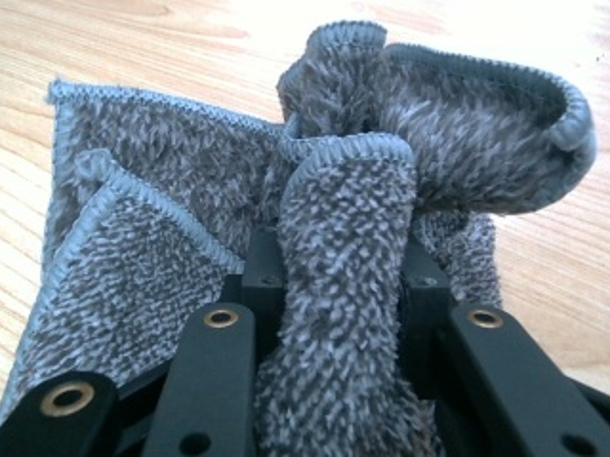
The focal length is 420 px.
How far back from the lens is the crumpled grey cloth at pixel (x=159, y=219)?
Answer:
112 millimeters.
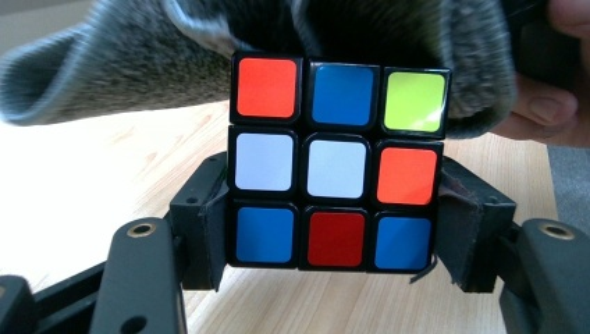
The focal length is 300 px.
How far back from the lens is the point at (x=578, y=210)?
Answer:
1188 millimeters.
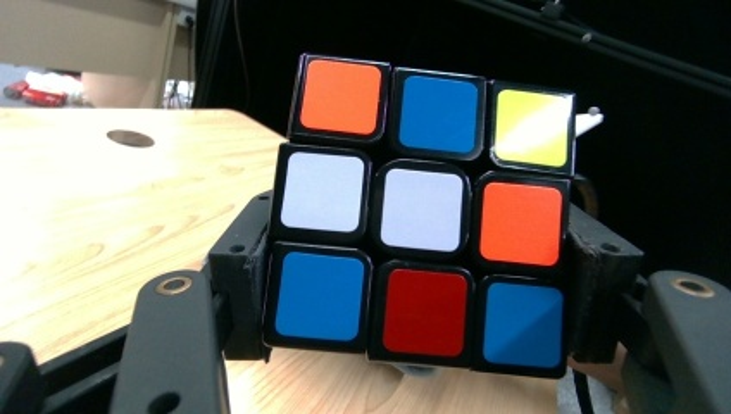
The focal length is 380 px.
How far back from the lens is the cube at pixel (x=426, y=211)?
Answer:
81 millimeters.
